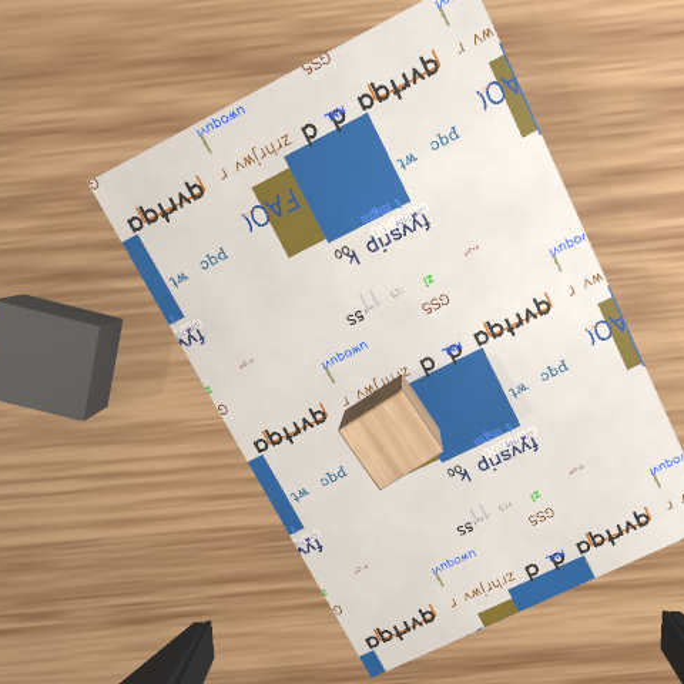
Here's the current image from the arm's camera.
lateral and vertical fingertip move to the block at (49, 356): 0.15 meters left and 0.04 meters up
Image vertical correction to aim the jaws at the book at (432, 284): up
claw tip to the block at (391, 432) distance: 0.11 meters
point (341, 109) vs point (99, 594) nearest fingers: point (341, 109)
gripper advance to level with the book at (432, 284): 0.14 meters
